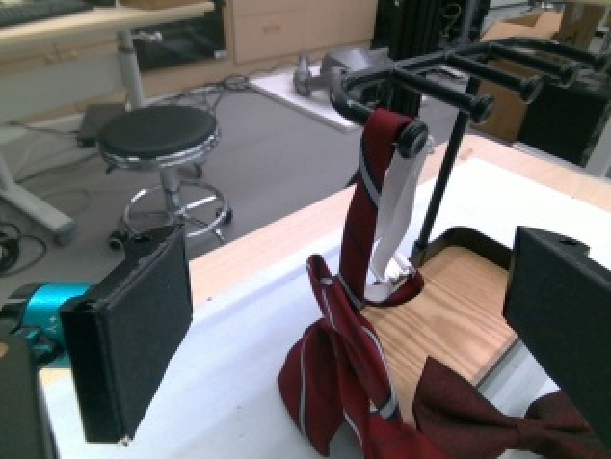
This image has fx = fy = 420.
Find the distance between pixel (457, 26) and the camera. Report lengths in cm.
328.5 centimeters
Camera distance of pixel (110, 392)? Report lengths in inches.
2.6 inches
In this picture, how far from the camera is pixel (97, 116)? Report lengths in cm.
206.2 centimeters
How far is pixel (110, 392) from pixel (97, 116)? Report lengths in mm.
2306 millimeters
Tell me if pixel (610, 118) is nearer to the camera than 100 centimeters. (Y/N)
N
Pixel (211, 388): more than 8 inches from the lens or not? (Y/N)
Y
